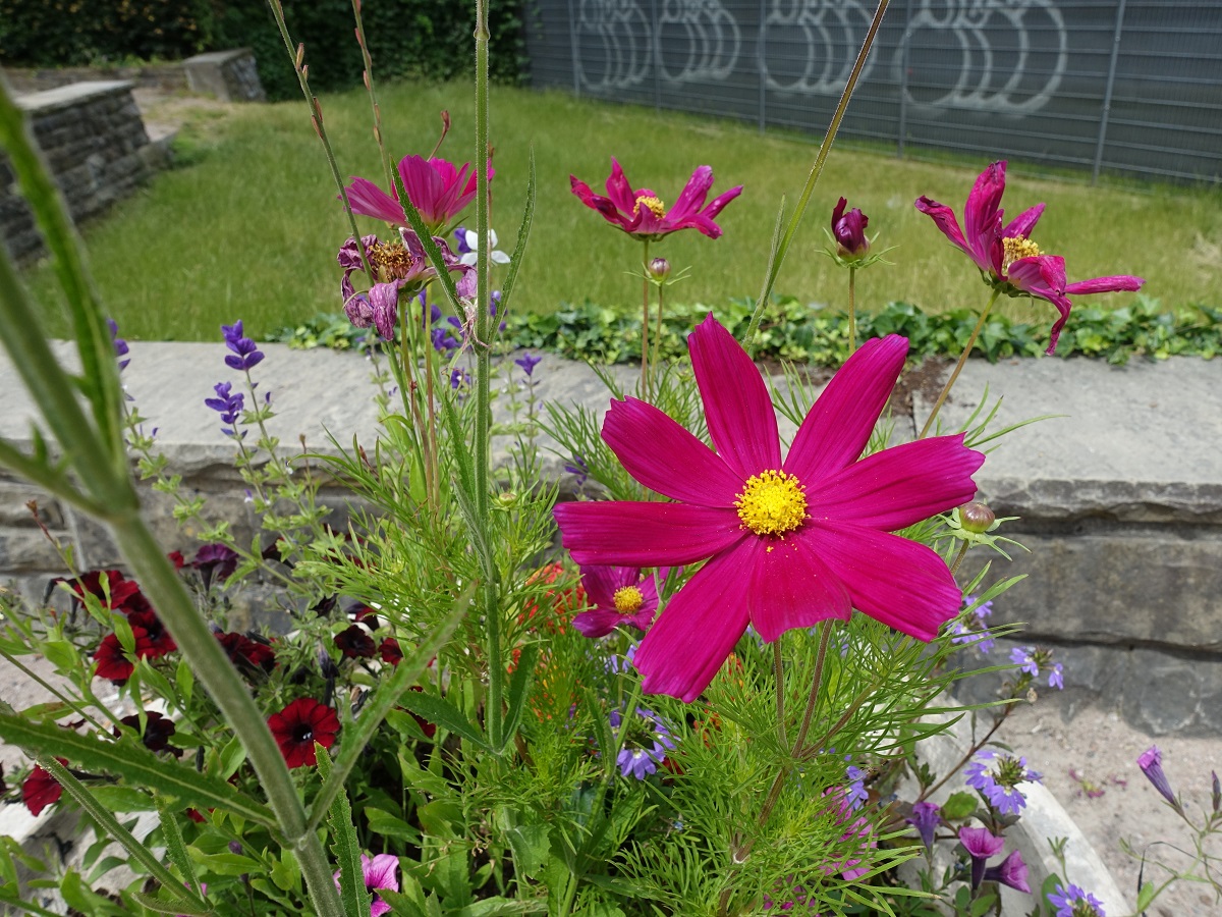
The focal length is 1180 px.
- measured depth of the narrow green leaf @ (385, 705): 173mm
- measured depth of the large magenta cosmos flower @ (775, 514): 238mm
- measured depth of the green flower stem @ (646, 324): 359mm
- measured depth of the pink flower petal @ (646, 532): 230mm
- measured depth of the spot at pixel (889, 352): 235mm
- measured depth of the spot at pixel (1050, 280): 266mm
